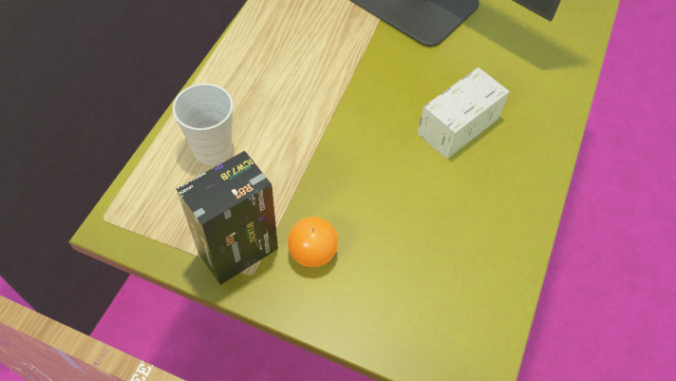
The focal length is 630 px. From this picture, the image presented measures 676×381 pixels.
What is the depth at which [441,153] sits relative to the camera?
1026 mm

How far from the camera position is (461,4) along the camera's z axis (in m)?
1.203

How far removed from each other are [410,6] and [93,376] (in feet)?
2.888

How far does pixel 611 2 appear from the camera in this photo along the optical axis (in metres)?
1.239

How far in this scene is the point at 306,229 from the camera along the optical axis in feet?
2.868

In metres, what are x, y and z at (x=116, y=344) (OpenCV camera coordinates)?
(-0.600, 0.416, 1.704)

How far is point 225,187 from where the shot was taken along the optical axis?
77.0 cm

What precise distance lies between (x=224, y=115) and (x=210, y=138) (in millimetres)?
70

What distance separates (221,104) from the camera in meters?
0.968

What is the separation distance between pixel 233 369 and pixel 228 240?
97.2 centimetres

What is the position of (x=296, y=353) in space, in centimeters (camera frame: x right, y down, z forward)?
(-11.3, 44.3, 170.9)

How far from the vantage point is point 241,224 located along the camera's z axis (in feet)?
2.632

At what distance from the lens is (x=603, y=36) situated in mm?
1188

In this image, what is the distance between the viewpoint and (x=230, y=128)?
0.950 metres

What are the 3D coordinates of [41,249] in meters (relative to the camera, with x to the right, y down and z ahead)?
(-0.641, 0.127, 1.362)
